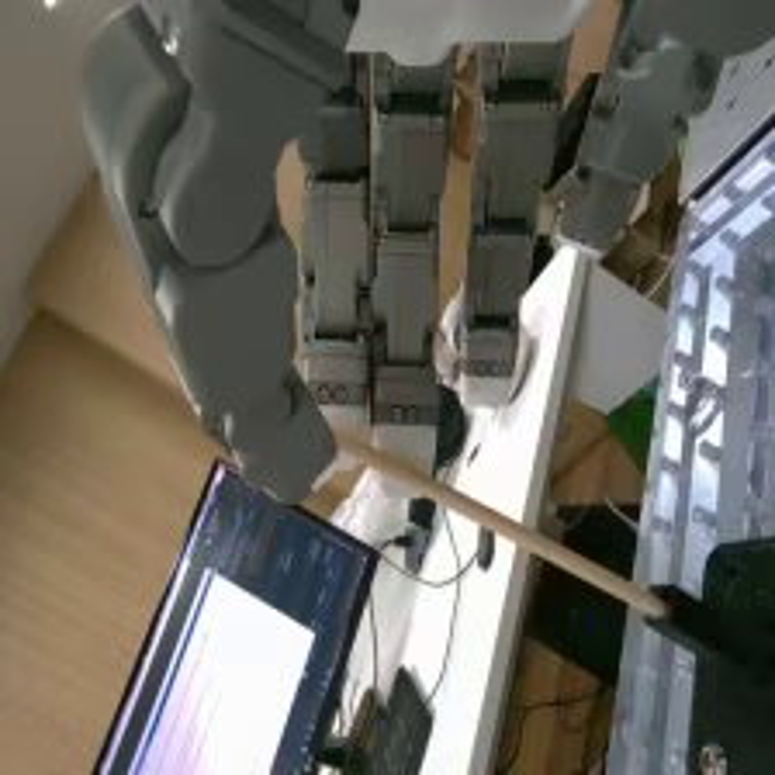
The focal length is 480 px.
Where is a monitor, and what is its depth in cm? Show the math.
Pixel: (243, 641)
Endpoints: (152, 616), (336, 687)
Apparent size = √((336 - 152)² + (687 - 616)²) = 197 px
Actual size ≈ 32.6 cm
Distance = focal length · actual size / apparent size = 480 · 32.6 / 197 = 79.4 cm
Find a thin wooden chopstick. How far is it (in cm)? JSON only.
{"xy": [517, 534], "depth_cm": 15.2}
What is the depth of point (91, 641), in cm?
220.7
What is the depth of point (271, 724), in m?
0.771
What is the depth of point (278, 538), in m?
0.834
